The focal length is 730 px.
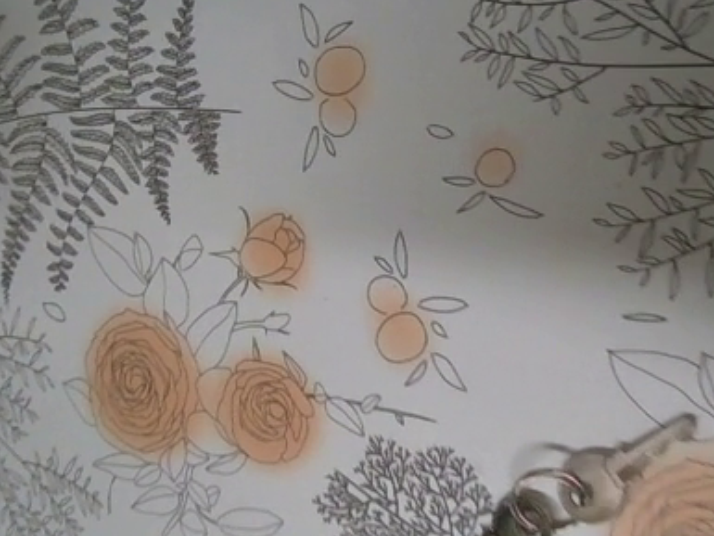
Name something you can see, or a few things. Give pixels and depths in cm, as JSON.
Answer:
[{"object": "key", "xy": [566, 497], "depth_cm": 14.5}]

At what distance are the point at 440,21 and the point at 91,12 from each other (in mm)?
100

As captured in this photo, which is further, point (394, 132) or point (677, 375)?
point (394, 132)

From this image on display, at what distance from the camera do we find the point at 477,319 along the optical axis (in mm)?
153

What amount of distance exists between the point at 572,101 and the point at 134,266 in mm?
121

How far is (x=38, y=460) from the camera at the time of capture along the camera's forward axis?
8.70 inches

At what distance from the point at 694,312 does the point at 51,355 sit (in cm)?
17.5

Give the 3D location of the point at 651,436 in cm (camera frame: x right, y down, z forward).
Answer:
(5.8, 3.3, 13.6)

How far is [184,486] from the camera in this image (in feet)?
0.637

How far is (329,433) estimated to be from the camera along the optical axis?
0.172 meters

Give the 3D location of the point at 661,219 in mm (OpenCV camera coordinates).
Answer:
(58, -9, 135)

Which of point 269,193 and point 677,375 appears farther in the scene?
point 269,193

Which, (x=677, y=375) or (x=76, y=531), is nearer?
(x=677, y=375)

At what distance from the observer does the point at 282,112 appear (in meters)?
0.174

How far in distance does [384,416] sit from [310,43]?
8.7 centimetres

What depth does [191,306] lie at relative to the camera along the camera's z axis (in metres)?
0.190

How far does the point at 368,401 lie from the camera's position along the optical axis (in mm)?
166

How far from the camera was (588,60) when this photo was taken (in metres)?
0.140
